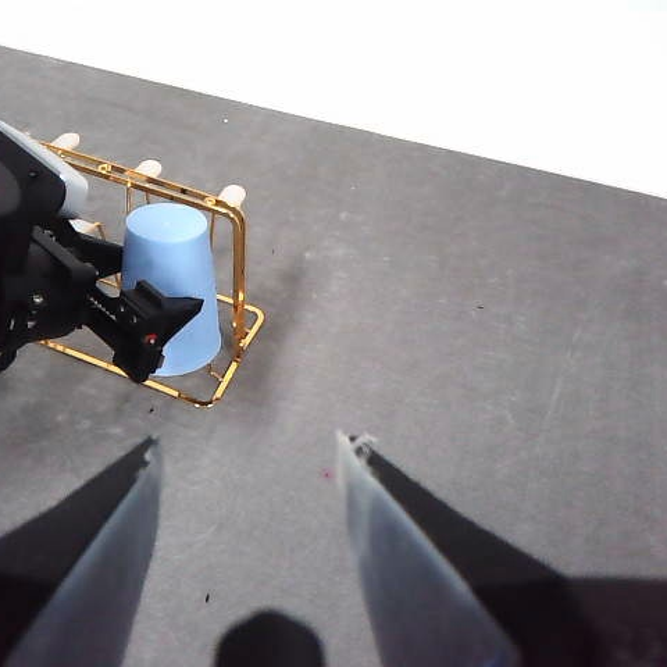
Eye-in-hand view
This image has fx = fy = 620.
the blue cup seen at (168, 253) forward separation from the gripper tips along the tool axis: 25.9 cm
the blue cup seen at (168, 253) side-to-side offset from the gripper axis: 5.6 cm left
